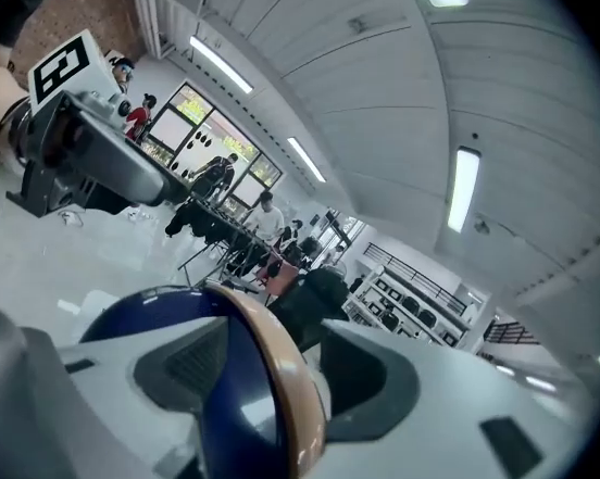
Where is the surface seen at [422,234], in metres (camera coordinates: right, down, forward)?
(2.332, -0.103, 2.841)

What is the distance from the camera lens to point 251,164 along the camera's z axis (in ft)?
12.892

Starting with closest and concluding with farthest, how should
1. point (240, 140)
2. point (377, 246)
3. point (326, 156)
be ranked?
point (326, 156) < point (240, 140) < point (377, 246)

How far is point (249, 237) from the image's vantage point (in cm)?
163.7

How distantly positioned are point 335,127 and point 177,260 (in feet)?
9.718

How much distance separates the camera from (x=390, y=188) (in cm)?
253.1

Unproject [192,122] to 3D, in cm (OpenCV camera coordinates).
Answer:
(-225.9, -263.9, 267.6)

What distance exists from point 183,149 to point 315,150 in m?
2.939

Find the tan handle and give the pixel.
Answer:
[290,393]

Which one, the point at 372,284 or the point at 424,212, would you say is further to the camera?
the point at 372,284

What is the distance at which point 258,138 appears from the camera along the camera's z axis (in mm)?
3526

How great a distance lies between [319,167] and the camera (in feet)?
11.202

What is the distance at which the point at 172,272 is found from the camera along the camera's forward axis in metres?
1.615

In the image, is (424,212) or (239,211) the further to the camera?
(239,211)

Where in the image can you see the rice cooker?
(222, 443)

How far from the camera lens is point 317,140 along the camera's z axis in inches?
99.75

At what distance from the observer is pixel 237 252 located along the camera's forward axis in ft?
5.538

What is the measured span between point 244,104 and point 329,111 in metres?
2.151

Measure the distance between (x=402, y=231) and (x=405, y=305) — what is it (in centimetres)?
156.3
